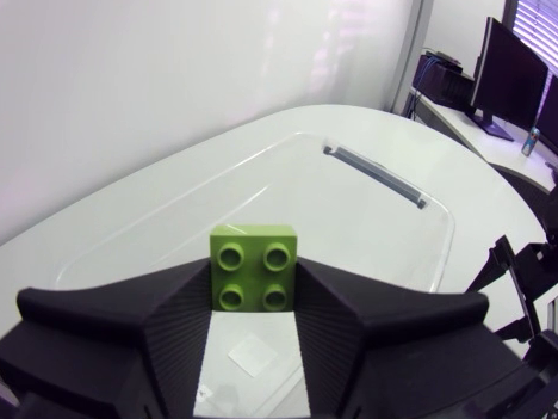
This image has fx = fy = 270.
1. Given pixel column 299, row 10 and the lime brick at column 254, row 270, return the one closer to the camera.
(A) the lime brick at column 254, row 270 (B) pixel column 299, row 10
A
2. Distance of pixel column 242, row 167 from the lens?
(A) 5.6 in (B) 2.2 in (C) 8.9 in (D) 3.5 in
C
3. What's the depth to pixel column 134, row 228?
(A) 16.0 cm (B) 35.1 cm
A
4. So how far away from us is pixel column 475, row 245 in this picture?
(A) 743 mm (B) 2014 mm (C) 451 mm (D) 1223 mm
C
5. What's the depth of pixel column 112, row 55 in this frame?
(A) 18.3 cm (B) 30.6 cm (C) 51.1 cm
B
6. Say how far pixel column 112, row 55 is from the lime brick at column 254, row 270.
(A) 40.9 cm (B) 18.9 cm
A
